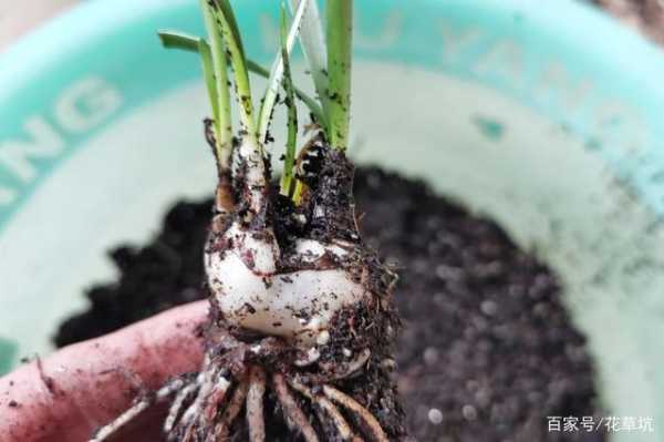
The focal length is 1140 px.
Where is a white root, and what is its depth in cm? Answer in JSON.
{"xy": [178, 407], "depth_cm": 24.9}
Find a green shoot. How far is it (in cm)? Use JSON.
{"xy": [251, 67], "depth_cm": 23.9}
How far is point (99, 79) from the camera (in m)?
0.332
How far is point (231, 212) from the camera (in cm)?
23.5
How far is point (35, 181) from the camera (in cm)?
32.2
